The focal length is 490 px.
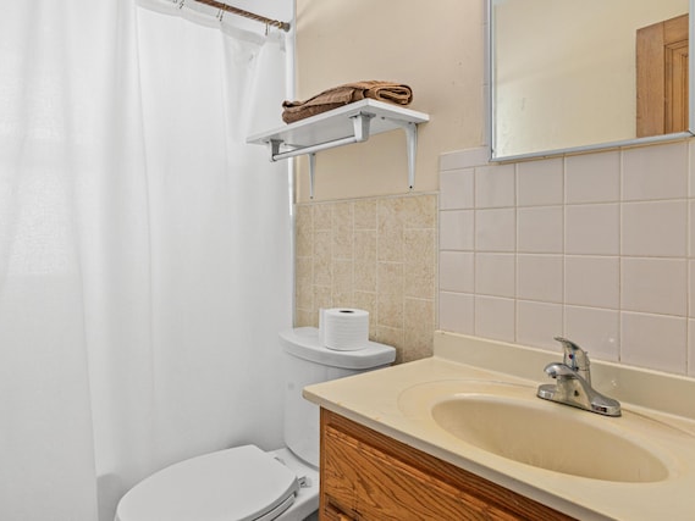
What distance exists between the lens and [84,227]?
4.65 feet

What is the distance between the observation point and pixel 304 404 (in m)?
1.47

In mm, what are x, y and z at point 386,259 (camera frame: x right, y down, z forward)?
(118, -4, 1479)

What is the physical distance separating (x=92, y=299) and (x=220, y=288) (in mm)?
402

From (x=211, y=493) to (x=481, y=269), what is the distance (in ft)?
2.92

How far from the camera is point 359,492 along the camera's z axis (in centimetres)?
92

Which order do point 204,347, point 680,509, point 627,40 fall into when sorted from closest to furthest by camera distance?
point 680,509 < point 627,40 < point 204,347

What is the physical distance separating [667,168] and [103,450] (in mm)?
1633

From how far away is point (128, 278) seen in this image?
58.5 inches

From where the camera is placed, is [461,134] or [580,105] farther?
[461,134]

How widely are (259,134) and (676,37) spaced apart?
1134 mm

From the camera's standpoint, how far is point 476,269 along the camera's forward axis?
1233 millimetres

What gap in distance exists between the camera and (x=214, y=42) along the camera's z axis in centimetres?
167

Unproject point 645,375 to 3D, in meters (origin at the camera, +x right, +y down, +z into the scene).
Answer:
(0.57, 0.22, 0.94)

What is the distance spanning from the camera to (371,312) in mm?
1528

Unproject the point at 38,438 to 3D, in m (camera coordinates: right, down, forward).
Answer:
(-0.85, 0.49, 1.32)

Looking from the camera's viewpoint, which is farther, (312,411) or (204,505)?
(312,411)

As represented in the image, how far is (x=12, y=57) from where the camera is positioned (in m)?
1.29

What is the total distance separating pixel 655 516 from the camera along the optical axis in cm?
58

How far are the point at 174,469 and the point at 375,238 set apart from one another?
2.89ft

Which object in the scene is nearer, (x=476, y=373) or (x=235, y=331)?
(x=476, y=373)

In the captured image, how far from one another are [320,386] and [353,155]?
32.4 inches

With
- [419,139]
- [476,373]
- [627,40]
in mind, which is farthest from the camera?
[419,139]
